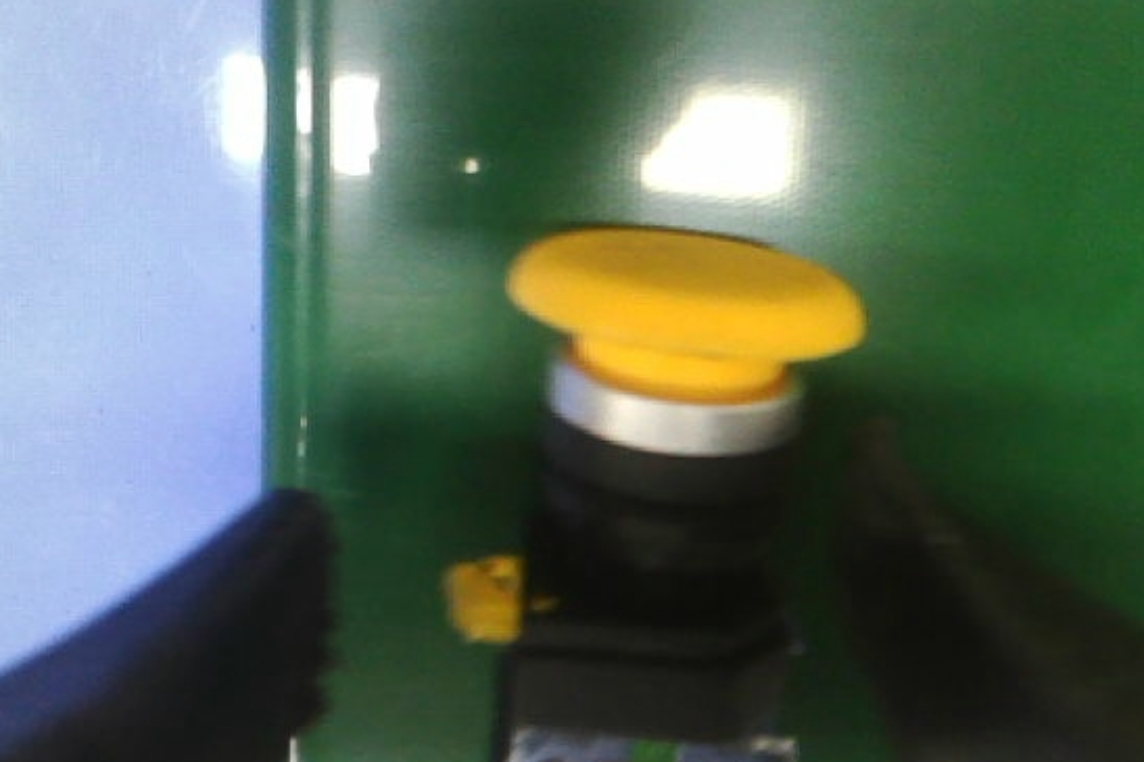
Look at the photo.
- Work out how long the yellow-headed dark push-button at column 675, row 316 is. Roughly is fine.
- Judging from the image, the yellow-headed dark push-button at column 675, row 316 is about 0.04 m long.
